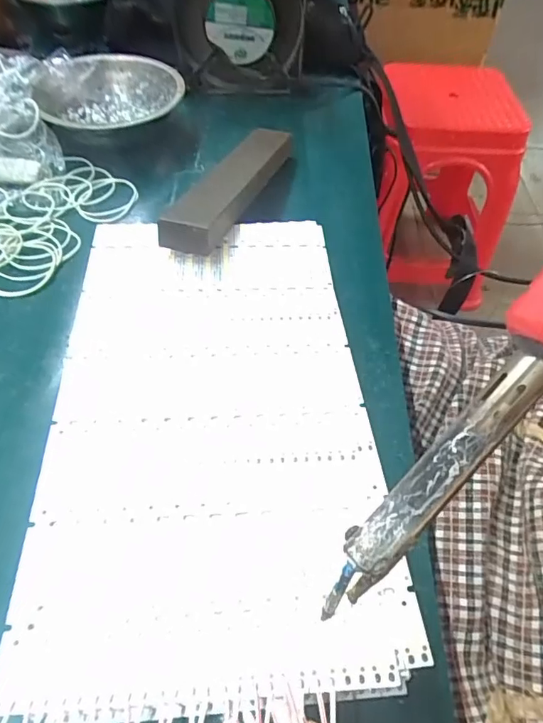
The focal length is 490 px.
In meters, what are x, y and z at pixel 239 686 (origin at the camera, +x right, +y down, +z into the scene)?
(-0.011, 0.114, 0.172)

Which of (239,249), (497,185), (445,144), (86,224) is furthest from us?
(497,185)

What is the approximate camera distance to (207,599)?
189mm

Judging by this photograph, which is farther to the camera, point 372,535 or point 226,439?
point 226,439

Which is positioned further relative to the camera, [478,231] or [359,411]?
[478,231]

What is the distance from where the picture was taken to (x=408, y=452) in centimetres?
26.6

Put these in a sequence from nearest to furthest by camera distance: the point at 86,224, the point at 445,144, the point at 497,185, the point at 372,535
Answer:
the point at 372,535 → the point at 86,224 → the point at 445,144 → the point at 497,185

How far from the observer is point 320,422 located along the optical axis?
237 mm

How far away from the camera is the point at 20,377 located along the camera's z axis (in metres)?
0.282

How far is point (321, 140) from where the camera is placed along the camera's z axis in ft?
1.472

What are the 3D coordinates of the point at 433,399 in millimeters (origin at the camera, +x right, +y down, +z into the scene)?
(116, 27, 350)

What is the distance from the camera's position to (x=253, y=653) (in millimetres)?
179

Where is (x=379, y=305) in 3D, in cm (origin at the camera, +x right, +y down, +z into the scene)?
(7.3, -3.8, 32.9)

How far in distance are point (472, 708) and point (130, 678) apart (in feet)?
0.622

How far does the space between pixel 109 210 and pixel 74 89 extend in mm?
138

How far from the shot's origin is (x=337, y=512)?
0.694 feet

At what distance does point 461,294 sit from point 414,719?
0.454m

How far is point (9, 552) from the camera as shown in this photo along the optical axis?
226 millimetres

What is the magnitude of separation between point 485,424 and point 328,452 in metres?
0.092

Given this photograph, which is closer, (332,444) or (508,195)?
(332,444)

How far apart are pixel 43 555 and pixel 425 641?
152 millimetres

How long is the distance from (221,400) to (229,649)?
0.107 metres

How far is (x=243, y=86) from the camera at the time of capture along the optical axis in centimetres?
46.8
